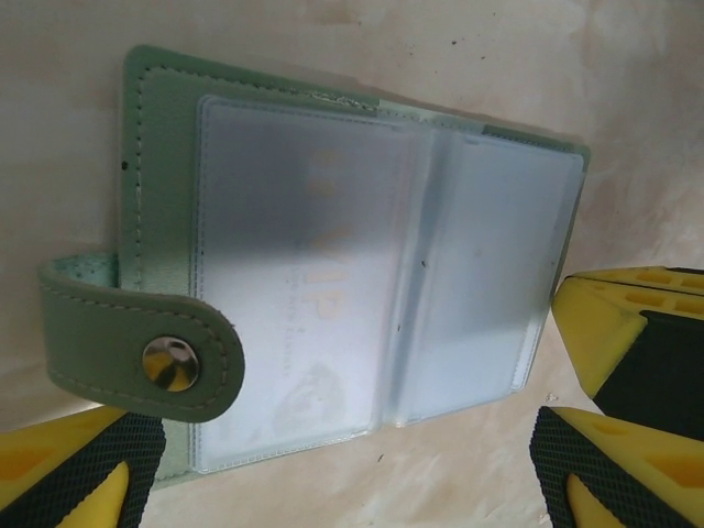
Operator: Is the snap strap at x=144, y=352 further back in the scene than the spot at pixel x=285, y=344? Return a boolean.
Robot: False
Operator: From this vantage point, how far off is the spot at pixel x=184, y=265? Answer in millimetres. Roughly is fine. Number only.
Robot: 99
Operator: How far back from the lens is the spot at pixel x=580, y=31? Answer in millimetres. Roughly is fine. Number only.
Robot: 146
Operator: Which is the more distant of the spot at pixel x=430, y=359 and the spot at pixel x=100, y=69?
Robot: spot at pixel x=430, y=359
